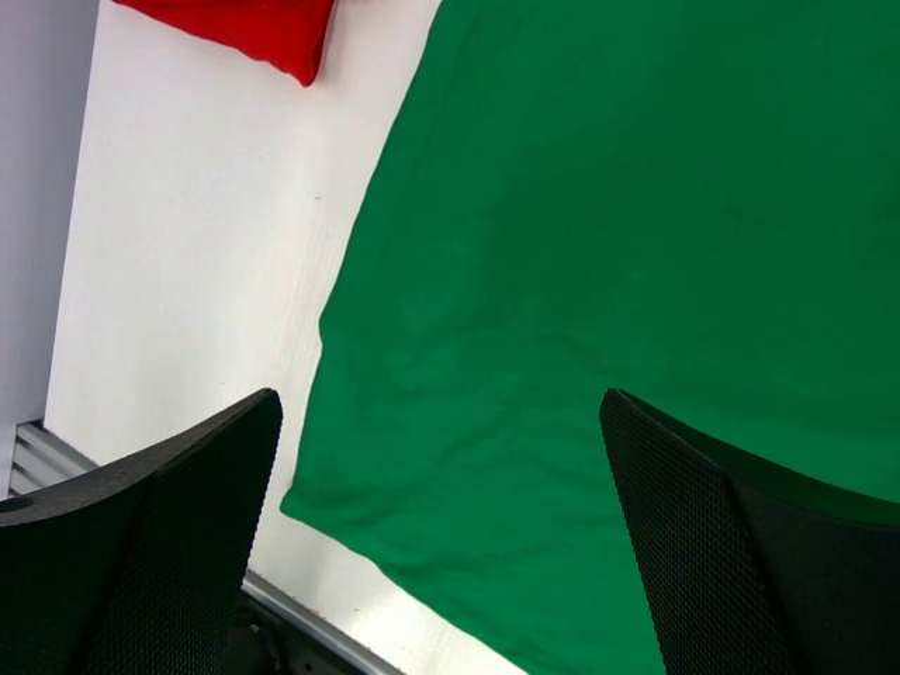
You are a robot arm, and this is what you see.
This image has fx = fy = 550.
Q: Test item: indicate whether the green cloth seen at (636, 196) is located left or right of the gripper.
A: right
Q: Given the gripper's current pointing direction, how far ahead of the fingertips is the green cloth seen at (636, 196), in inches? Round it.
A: 6 inches
